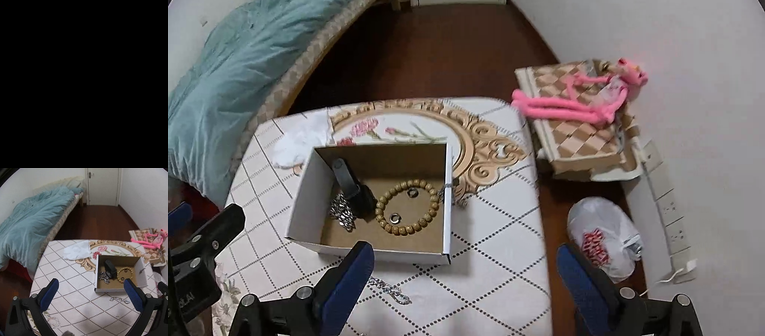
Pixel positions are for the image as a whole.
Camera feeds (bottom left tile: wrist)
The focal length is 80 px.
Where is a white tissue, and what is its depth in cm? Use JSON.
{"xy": [77, 250], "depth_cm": 36.7}
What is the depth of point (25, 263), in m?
0.27
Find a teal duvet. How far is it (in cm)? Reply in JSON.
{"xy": [25, 226], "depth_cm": 29.2}
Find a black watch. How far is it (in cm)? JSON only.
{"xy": [109, 269], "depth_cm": 27.0}
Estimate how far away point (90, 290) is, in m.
0.27
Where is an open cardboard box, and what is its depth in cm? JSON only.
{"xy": [142, 271], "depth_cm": 24.1}
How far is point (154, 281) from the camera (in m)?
0.27
